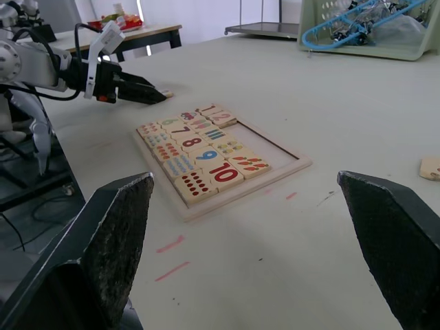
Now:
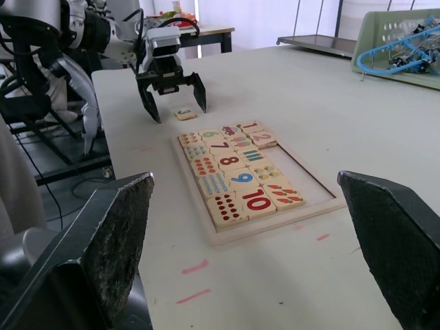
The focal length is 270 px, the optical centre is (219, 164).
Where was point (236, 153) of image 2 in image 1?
[197, 135]
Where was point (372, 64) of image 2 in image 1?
[316, 41]
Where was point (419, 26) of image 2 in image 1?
[352, 2]
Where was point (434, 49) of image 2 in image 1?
[368, 21]
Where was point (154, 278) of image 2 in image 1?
hidden
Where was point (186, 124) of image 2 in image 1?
[144, 117]
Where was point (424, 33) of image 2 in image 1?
[358, 8]
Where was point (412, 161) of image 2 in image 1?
[363, 118]
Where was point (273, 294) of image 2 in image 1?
[251, 254]
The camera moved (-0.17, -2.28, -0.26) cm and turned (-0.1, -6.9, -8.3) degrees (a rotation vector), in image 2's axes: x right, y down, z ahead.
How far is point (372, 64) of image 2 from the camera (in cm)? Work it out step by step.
Same point in image 1: (316, 41)
Lens distortion: small
With the camera's turn undone = (316, 41) rotated by (0.1, 6.9, 8.3) degrees = (373, 52)
Disparity in y = 52 - 64 = -12 px
Pixels from centre = 52 - 164 = -112 px
Depth = (focal length * move down - pixels from centre * move ahead) / disparity = (270 * (-2.28) - (-112) * (-0.26)) / (-12) = (-615.6 - 29.12) / (-12) = -644.72 / (-12) = 53.7 cm
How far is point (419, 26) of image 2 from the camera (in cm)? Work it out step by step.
Same point in image 1: (352, 2)
Lens distortion: small
With the camera's turn undone = (352, 2) rotated by (0.1, 6.9, 8.3) degrees = (420, 14)
Disparity in y = 14 - 26 = -12 px
Pixels from centre = 14 - 164 = -150 px
Depth = (focal length * move down - pixels from centre * move ahead) / disparity = (270 * (-2.28) - (-150) * (-0.26)) / (-12) = (-615.6 - 39) / (-12) = -654.6 / (-12) = 54.6 cm
